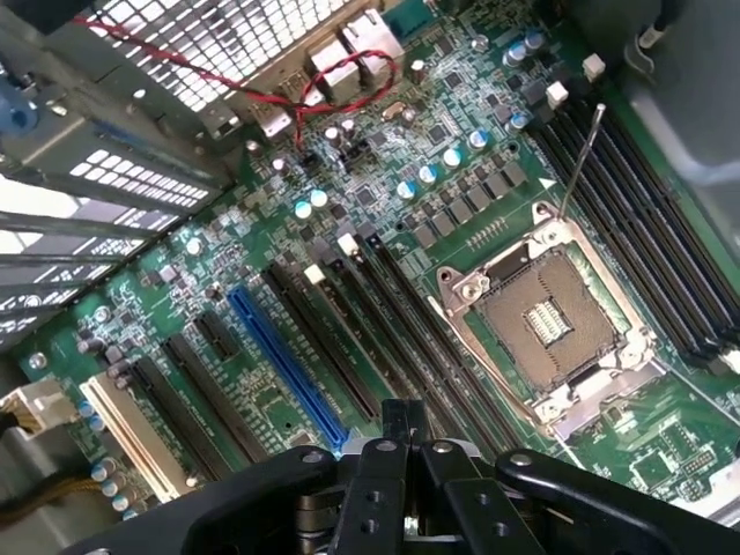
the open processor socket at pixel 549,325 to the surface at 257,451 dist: 16 cm.
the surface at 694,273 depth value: 22 cm.
